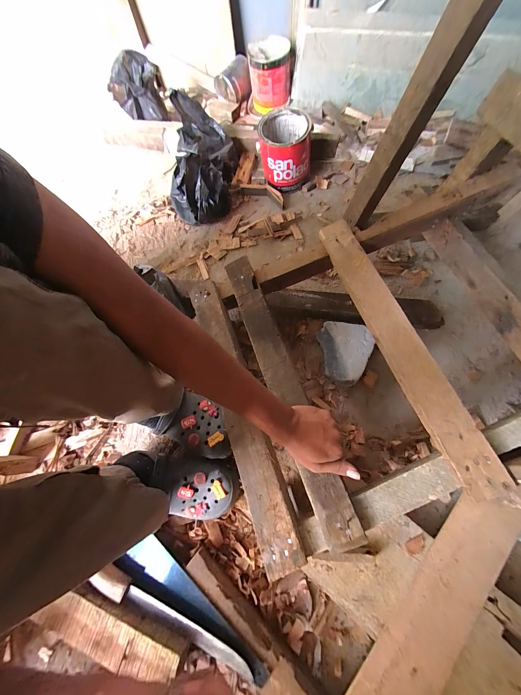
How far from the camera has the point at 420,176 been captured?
782 millimetres

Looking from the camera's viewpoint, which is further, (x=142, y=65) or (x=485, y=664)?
(x=142, y=65)

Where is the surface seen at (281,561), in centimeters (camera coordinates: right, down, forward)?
(3.4, 32.1, 37.8)

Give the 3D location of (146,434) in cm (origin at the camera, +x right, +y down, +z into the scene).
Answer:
(-25.8, 19.9, 58.1)

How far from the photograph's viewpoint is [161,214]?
796 millimetres

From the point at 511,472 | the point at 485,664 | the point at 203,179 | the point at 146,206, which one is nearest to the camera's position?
the point at 511,472

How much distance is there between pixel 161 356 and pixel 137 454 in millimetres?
325

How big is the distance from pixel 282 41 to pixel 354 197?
0.83 m

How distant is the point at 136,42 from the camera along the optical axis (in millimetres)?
976

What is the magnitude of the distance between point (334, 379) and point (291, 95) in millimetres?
1124

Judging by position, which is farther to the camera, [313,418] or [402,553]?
[402,553]

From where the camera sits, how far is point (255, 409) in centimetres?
34.1

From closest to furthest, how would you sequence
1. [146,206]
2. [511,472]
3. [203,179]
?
[511,472]
[203,179]
[146,206]

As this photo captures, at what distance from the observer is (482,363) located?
1.874 feet

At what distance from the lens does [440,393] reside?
37.0 centimetres

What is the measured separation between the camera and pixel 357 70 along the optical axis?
888 mm

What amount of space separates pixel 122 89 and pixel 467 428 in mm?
1352

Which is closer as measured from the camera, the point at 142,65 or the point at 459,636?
the point at 459,636

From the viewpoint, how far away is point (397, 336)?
40.7 centimetres

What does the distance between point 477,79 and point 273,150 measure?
77.1 cm

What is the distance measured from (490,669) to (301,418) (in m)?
0.48

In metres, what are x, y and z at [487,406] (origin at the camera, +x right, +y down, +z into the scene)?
(0.500, 0.130, 0.524)

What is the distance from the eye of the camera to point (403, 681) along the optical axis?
376mm
